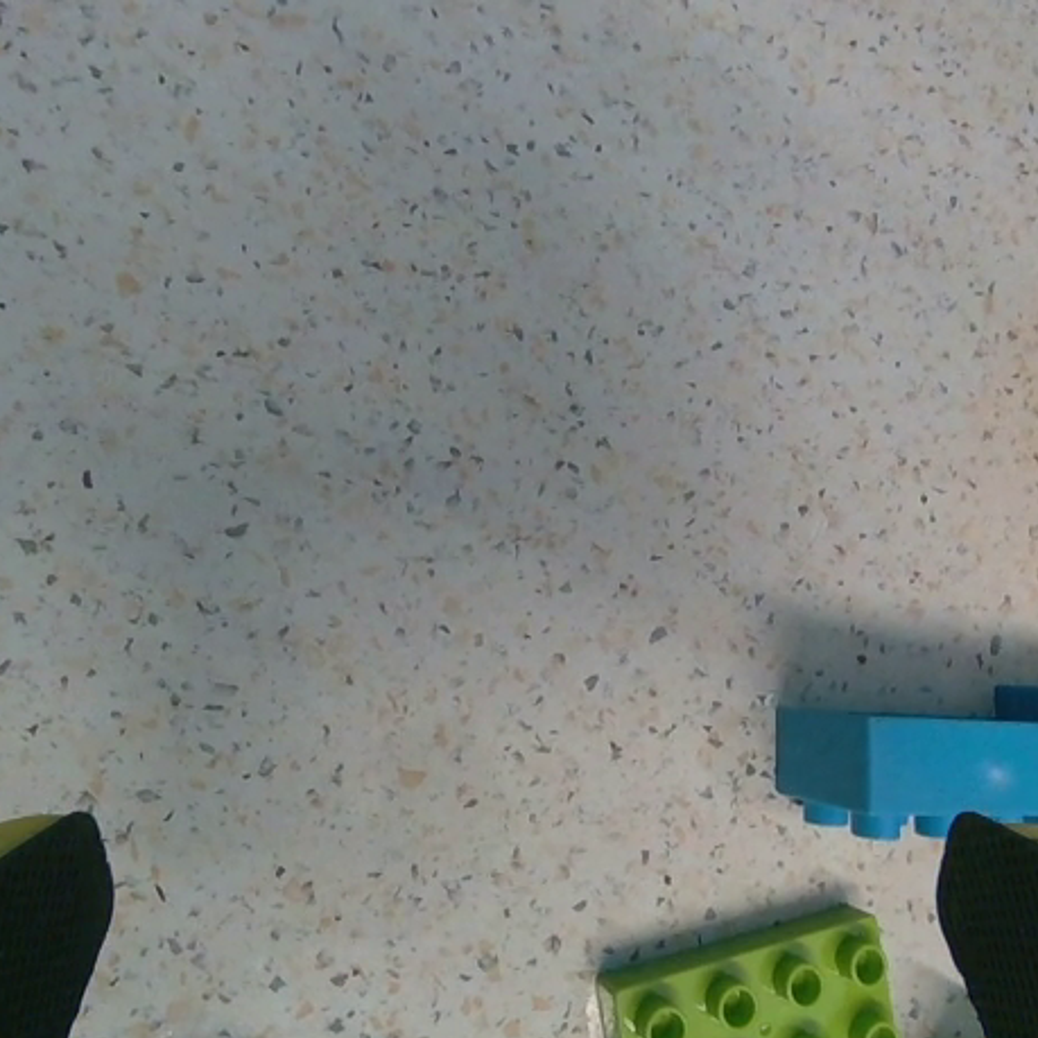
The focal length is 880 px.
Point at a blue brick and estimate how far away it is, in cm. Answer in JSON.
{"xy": [944, 770], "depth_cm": 17.5}
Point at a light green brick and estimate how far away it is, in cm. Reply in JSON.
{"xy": [749, 1007], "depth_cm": 17.6}
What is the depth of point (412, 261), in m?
0.189
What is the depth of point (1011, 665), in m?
0.223
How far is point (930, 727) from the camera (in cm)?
17.6
